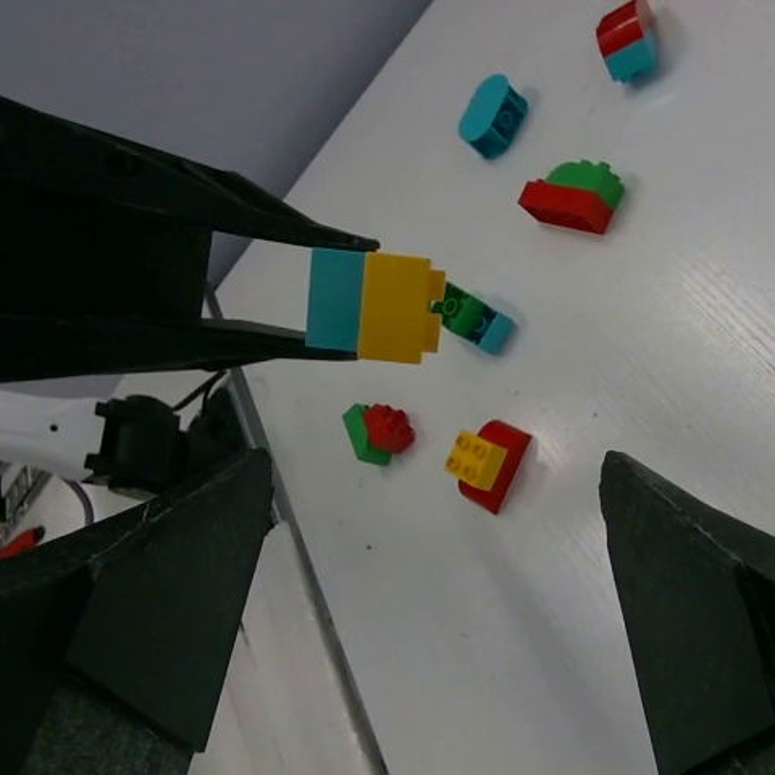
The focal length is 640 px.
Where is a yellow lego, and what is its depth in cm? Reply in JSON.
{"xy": [399, 330], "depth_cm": 19.3}
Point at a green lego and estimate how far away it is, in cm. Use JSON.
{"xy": [590, 176], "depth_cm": 44.6}
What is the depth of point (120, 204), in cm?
18.6
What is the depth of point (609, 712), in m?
0.368
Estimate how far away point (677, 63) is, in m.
0.463
